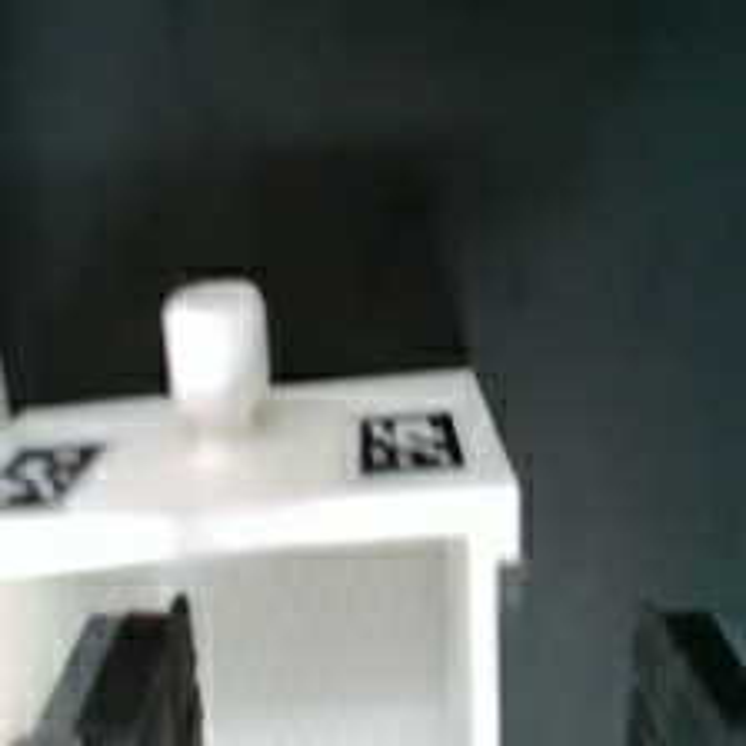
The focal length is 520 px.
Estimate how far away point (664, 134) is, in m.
0.125
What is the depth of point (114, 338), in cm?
13.2
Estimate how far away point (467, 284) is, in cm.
13.1
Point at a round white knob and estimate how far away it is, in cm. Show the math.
Location: (218, 344)
Edges: (169, 359), (268, 348)
Size in pixels = √((268 − 169)² + (359 − 348)²) = 100 px
Actual size ≈ 1.9 cm
Distance from the camera = focal length × actual size / size in pixels = 520 × 1.9 / 100 = 9.9 cm
